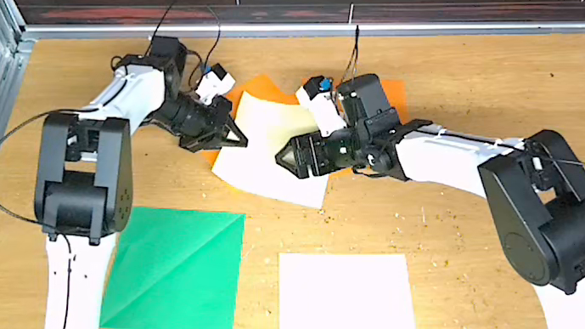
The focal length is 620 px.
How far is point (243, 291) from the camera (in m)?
0.909
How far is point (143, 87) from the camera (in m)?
0.800
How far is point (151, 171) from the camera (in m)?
1.039
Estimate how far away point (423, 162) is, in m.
0.736
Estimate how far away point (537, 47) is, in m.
1.219
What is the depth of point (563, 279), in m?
0.579
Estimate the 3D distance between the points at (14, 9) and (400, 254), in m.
0.869
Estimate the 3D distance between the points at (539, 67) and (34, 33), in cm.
99.8
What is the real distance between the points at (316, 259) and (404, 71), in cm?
41.5
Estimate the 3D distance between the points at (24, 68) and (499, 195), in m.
0.942
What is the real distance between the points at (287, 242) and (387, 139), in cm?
26.1
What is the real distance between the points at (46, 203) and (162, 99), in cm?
23.5
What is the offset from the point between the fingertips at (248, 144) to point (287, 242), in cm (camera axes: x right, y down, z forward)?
6.5, 14.1, -10.6
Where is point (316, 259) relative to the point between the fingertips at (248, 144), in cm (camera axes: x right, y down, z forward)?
10.8, 16.3, -12.2
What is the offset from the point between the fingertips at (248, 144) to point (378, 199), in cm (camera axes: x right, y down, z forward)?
21.1, 8.2, -6.1
